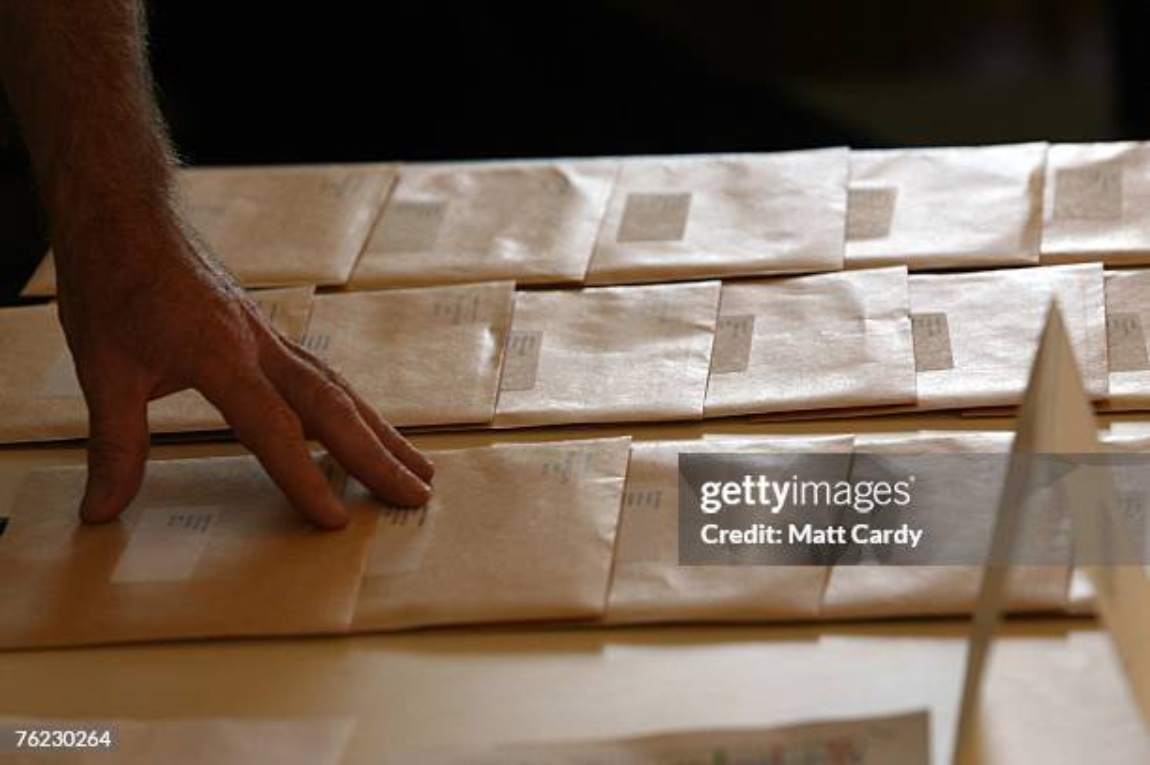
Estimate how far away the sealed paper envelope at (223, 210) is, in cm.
151.8
